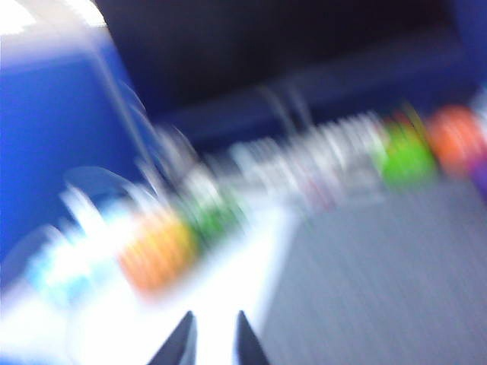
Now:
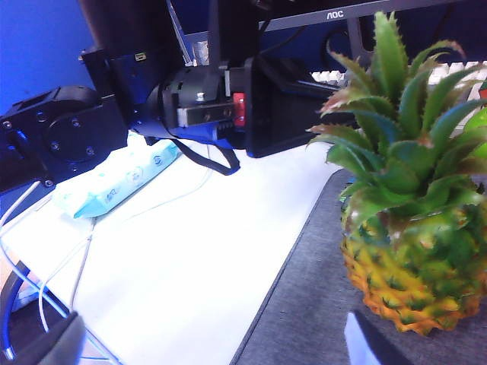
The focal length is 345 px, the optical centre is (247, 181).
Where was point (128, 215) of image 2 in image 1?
[111, 281]
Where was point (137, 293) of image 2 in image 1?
[136, 329]
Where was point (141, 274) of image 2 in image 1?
[136, 316]
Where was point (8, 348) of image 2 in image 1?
out of view
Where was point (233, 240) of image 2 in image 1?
[220, 270]
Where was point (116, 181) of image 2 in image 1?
[98, 252]
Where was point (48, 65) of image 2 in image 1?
[27, 166]
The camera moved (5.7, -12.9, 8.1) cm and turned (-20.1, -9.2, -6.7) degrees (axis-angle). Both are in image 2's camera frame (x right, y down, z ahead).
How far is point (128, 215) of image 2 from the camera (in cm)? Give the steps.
Match in image 1: (111, 281)
Lens distortion: small
Corrected for the turn = (111, 281) rotated by (20.1, 9.2, 6.7) degrees = (172, 143)
Shift in y = 143 - 215 = -72 px
Pixels from centre = 143 - 181 = -38 px
Depth = (focal length * move down - pixels from centre * move ahead) / shift = (345 * (-12.9) - (-38) * 8.1) / (-72) = (-4450.5 - (-307.8)) / (-72) = -4142.7 / (-72) = 57.5 cm
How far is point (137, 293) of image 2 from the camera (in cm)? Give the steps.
Match in image 1: (136, 329)
Lens distortion: small
Corrected for the turn = (136, 329) rotated by (20.1, 9.2, 6.7) degrees = (193, 188)
Shift in y = 188 - 293 = -105 px
Pixels from centre = 188 - 181 = 7 px
Depth = (focal length * move down - pixels from centre * move ahead) / shift = (345 * (-12.9) - 7 * 8.1) / (-105) = (-4450.5 - 56.7) / (-105) = -4507.2 / (-105) = 42.9 cm
